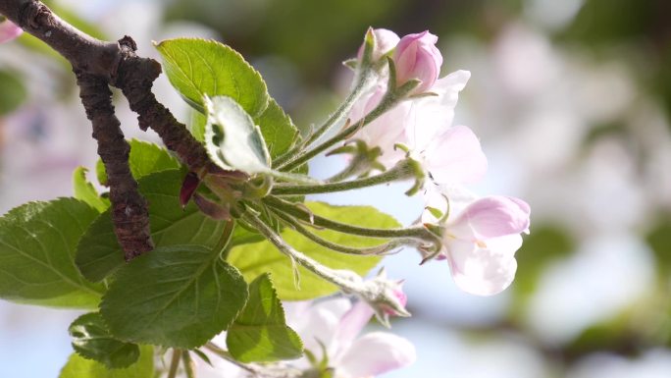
- What's the as-the-crow-flies distance from the apple blossom seen at 483,242 to the green stem seen at 345,228?
- Roughly 4.3 cm.
- Find the real distance, not the image one, between the pink petal seen at 484,264 and the cluster of blossoms seen at 441,163.
- Roughly 2.9 cm.
- If I drew a straight line from the spot at 196,255 to the spot at 213,178, how long would it be?
- Roughly 2.4 cm.
- What's the range from the camera to the green stem seen at 345,228?
- Roughly 38.3 cm.
